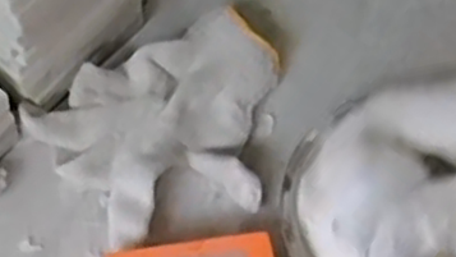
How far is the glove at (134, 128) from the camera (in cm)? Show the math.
Edge pixels: (56, 165), (281, 71)
Physical size ≈ 14.7 cm
Size in the image = √((281 - 56)² + (165 - 71)²) = 244 px
Focal length ≈ 850 px
Depth = focal length × physical size / size in the image = 850 × 14.7 / 244 = 51.2 cm
